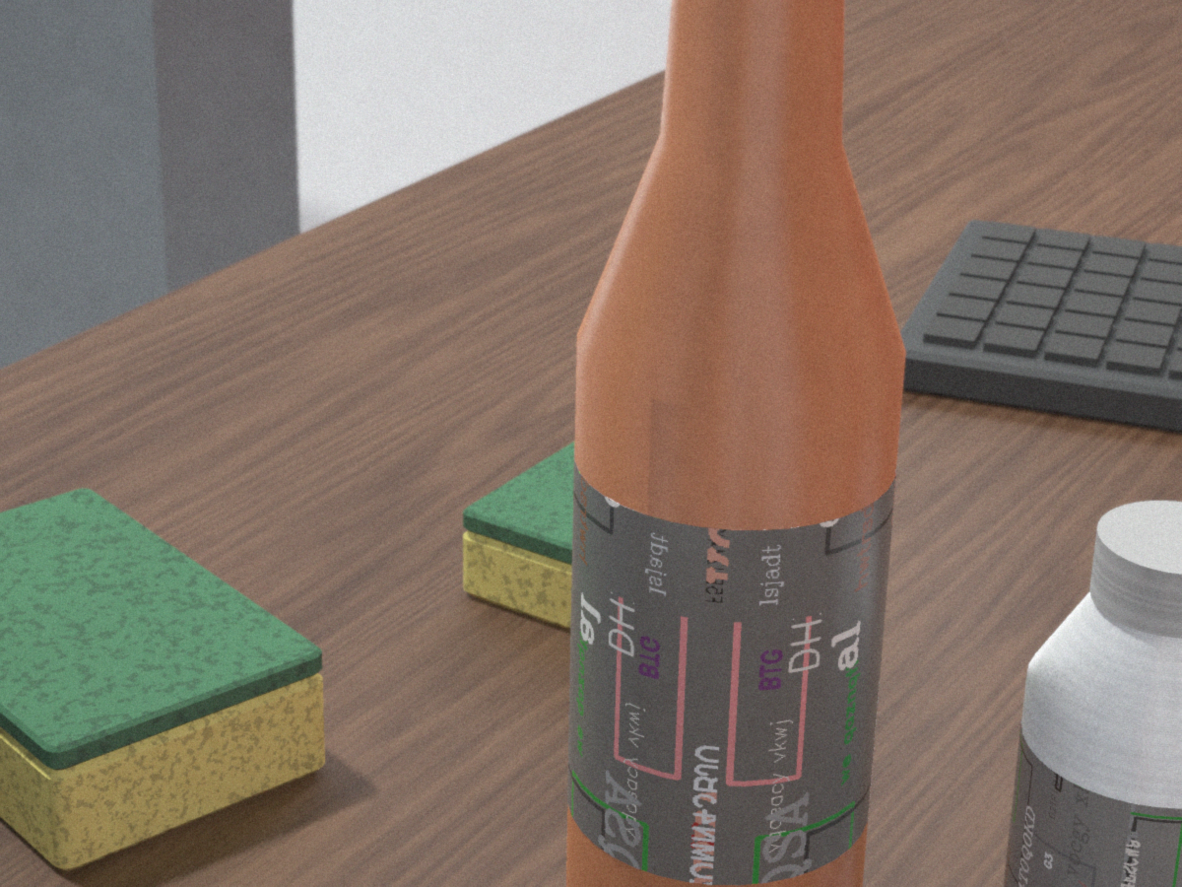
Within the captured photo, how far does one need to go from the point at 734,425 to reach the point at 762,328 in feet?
0.057

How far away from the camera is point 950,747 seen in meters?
0.589

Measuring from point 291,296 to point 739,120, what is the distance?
17.30 inches

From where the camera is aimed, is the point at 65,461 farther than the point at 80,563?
Yes

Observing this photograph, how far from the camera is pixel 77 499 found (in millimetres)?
627

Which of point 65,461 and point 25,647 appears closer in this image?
point 25,647

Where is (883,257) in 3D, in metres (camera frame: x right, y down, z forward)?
(0.104, -0.066, 0.886)

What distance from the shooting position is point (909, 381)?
0.775 meters

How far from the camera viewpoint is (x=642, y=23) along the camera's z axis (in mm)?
4188

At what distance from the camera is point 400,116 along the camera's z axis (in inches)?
145.44

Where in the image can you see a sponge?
[136, 684]

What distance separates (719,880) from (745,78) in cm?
15.2

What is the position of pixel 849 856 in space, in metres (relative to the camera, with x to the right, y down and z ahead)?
(0.050, 0.080, 0.481)

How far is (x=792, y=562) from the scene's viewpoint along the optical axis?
1.445 ft

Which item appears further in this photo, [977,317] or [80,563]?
[977,317]

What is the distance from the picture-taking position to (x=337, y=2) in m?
4.267

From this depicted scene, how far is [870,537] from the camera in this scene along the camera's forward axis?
0.450 meters

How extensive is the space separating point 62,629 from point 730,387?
208 millimetres
